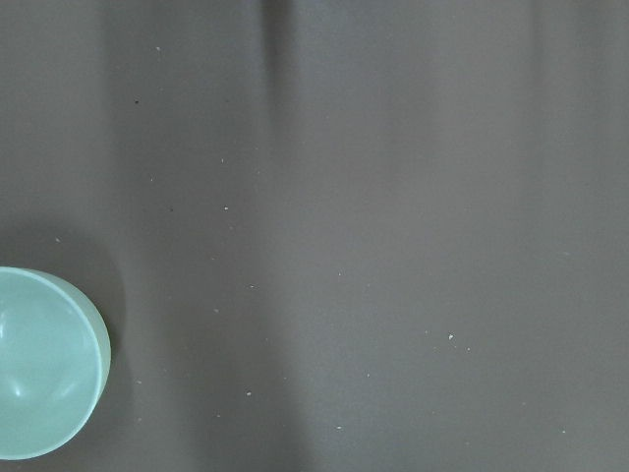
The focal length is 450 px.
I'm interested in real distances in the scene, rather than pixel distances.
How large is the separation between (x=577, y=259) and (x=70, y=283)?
38.9cm

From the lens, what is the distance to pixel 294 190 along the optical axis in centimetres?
35.0

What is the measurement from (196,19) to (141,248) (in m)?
0.18

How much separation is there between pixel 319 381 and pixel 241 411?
0.07 meters

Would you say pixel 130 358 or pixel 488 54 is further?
pixel 130 358

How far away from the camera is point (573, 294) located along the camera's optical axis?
0.35 metres

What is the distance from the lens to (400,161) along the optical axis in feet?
1.14

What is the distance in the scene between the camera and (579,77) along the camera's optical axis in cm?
34.1

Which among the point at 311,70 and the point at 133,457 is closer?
the point at 311,70

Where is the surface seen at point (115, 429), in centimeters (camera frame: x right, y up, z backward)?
(-16.2, -15.7, -36.7)

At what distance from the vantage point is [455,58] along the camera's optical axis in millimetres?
341

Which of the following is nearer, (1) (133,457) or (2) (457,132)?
(2) (457,132)

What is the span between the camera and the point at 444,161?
13.65 inches

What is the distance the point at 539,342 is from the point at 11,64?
461 mm

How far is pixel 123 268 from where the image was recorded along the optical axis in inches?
14.04

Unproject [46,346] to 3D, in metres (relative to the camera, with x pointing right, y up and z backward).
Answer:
(-0.212, -0.088, -0.358)

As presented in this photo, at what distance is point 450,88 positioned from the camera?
0.34m

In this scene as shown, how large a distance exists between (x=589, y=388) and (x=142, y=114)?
0.41m

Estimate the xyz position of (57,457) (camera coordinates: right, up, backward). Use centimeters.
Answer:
(-21.1, -18.2, -36.9)

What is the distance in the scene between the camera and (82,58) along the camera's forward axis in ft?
1.13

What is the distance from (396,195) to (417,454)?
0.21 metres
